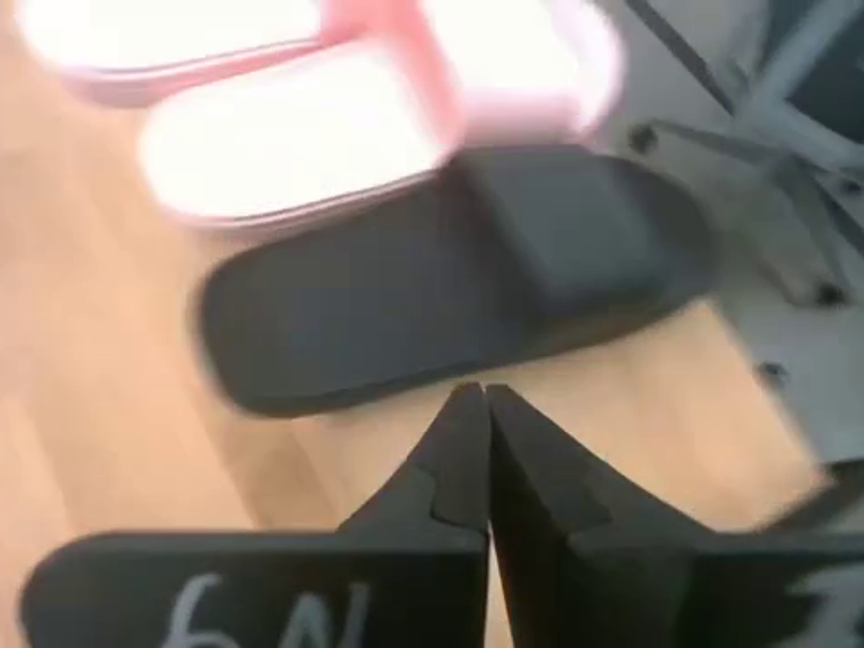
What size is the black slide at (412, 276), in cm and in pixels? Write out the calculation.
Real size ≈ 22.9 cm
Edges: (198, 331), (695, 205)
Size in the image = √((695 − 198)² + (331 − 205)²) = 513 px
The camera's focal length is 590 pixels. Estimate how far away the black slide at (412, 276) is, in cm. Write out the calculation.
Distance from the camera = focal length × real size / size in the image = 590 × 22.9 / 513 = 26.3 cm
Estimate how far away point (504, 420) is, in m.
0.090
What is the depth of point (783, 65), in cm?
104.4
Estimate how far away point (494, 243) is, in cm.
24.1
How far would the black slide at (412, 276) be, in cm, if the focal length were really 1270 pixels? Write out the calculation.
Distance from the camera = focal length × real size / size in the image = 1270 × 22.9 / 513 = 56.7 cm
